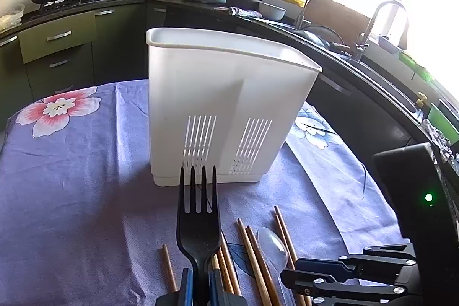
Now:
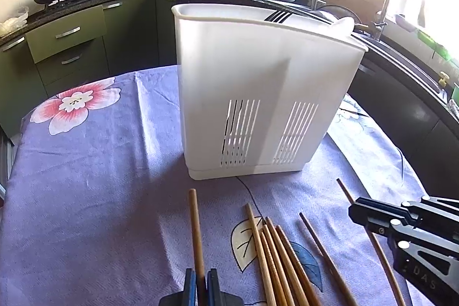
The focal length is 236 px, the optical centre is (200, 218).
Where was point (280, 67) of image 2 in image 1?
[235, 87]
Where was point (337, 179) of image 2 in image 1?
[294, 190]
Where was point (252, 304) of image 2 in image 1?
hidden
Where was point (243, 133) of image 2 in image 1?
[202, 145]
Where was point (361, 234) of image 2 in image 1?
[314, 242]
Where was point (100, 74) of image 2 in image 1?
[85, 80]
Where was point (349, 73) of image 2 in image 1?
[302, 92]
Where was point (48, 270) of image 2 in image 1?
[23, 260]
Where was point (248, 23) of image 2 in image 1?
[207, 49]
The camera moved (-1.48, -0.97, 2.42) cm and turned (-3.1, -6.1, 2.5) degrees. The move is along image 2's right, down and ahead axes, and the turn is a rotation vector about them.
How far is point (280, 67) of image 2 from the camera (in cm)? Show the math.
Match in image 1: (235, 87)
Lens distortion: too large to triangulate
Depth ≈ 12.7 cm
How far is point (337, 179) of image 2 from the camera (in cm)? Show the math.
Match in image 1: (294, 190)
Lens distortion: too large to triangulate
Depth ≈ 24.5 cm
